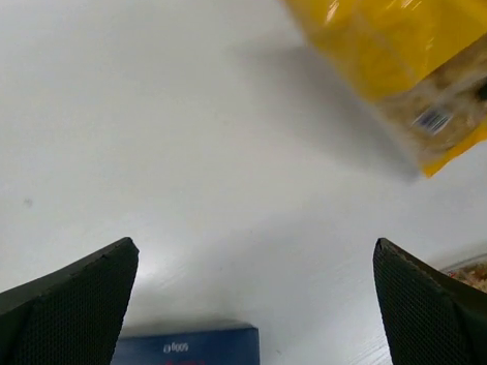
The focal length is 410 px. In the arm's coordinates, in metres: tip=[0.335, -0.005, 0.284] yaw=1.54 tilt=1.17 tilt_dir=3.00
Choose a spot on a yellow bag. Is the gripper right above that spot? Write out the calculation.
Yellow bag: pixel (409, 22)
Where the gripper would land: (193, 287)
Offset right in the picture ≈ 0.126 m
Offset up in the picture ≈ 0.176 m
Picture right, in the arm's axes = (cos(yaw), sin(yaw)) = (cos(1.54), sin(1.54)) = (0.031, 1.000)
Picture up, in the arm's axes = (-sin(yaw), cos(yaw)) = (-1.000, 0.031)
Move = offset right * picture right + offset up * picture up = 0.126 * (0.031, 1.000) + 0.176 * (-1.000, 0.031) = (-0.172, 0.131) m
New position = tip + move = (0.335, -0.005) + (-0.172, 0.131) = (0.163, 0.126) m
Distance to move = sqrt((-0.172)^2 + 0.131^2) = 0.216 m
Lined up (within 0.02 m)? 0.216 >= 0.02, so no
